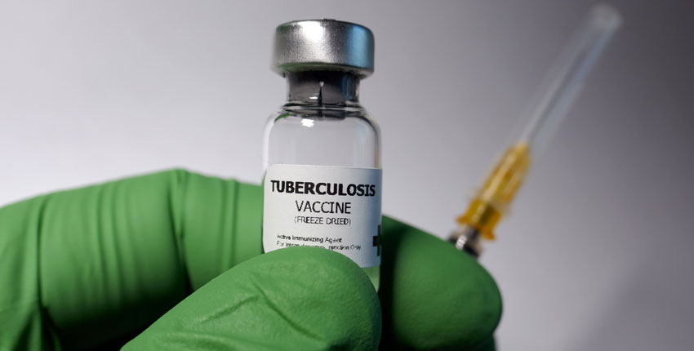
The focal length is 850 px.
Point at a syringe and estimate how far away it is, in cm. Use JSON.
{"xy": [535, 129], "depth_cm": 15.5}
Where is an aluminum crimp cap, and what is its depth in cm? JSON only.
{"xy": [323, 47], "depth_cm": 11.1}
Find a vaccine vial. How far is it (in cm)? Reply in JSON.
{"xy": [323, 144], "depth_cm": 12.2}
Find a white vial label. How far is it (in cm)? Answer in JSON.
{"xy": [324, 210], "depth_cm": 11.1}
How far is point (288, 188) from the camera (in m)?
0.11
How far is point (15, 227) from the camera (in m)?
0.12
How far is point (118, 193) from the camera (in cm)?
13.2
